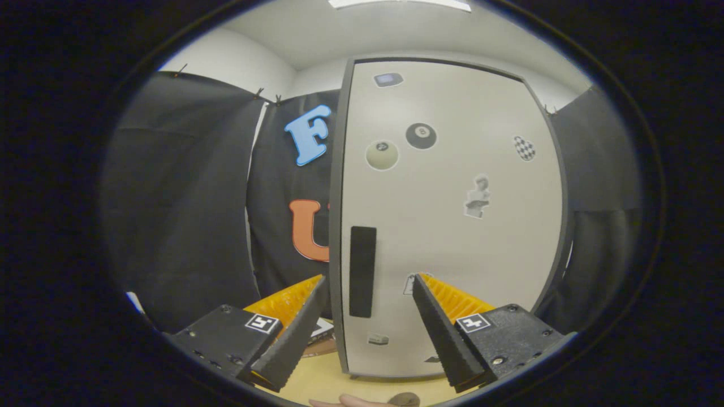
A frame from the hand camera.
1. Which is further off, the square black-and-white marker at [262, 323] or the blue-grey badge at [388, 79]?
The blue-grey badge.
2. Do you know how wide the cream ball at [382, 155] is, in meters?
0.045 m.
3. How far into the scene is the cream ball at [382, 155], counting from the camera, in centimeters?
24.1 cm.
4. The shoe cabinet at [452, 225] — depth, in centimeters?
22.3 cm.
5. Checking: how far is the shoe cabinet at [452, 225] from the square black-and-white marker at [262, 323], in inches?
9.1 in.
